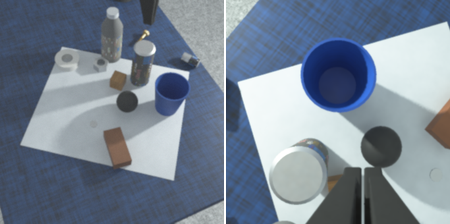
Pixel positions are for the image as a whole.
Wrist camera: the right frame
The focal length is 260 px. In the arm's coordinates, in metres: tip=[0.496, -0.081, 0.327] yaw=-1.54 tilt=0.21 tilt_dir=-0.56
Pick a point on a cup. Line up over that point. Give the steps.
Cup: pixel (338, 75)
Spot straight below the gripper: (341, 142)
Gap right in the picture ≈ -0.006 m
Gap up in the picture ≈ 0.098 m
Picture right, in the arm's axes = (cos(yaw), sin(yaw)) = (cos(-1.54), sin(-1.54)) = (0.031, -1.000)
Picture up, in the arm's axes = (-sin(yaw), cos(yaw)) = (1.000, 0.031)
Move = gap right · picture right + gap up · picture up = -0.006 · (0.031, -1.000) + 0.098 · (1.000, 0.031) = (0.098, 0.009) m
New position = tip + move = (0.496, -0.081) + (0.098, 0.009) = (0.594, -0.072) m
Distance to move = √(0.098² + 0.009²) = 0.098 m
Already lined up (within 0.02 m)? 0.098 ≥ 0.02, so no
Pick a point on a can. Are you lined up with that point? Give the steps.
Can: pixel (300, 172)
Spot straight below the gripper: (341, 142)
Gap right in the picture ≈ -0.044 m
Gap up in the picture ≈ -0.017 m
Picture right, in the arm's axes = (cos(yaw), sin(yaw)) = (cos(-1.54), sin(-1.54)) = (0.031, -1.000)
Picture up, in the arm's axes = (-sin(yaw), cos(yaw)) = (1.000, 0.031)
Move = gap right · picture right + gap up · picture up = -0.044 · (0.031, -1.000) + (-0.017) · (1.000, 0.031) = (-0.018, 0.043) m
New position = tip + move = (0.496, -0.081) + (-0.018, 0.043) = (0.478, -0.038) m
Distance to move = √((-0.018)² + 0.043²) = 0.047 m
Lined up (within 0.02 m)? 0.047 ≥ 0.02, so no
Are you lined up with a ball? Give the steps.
Ball: pixel (381, 147)
Spot straight below the gripper: (341, 142)
Gap right in the picture ≈ 0.047 m
Gap up in the picture ≈ -0.002 m
Picture right, in the arm's axes = (cos(yaw), sin(yaw)) = (cos(-1.54), sin(-1.54)) = (0.031, -1.000)
Picture up, in the arm's axes = (-sin(yaw), cos(yaw)) = (1.000, 0.031)
Move = gap right · picture right + gap up · picture up = 0.047 · (0.031, -1.000) + (-0.002) · (1.000, 0.031) = (-0.001, -0.047) m
New position = tip + move = (0.496, -0.081) + (-0.001, -0.047) = (0.495, -0.128) m
Distance to move = √((-0.001)² + (-0.047)²) = 0.047 m
Lined up (within 0.02 m)? 0.047 ≥ 0.02, so no
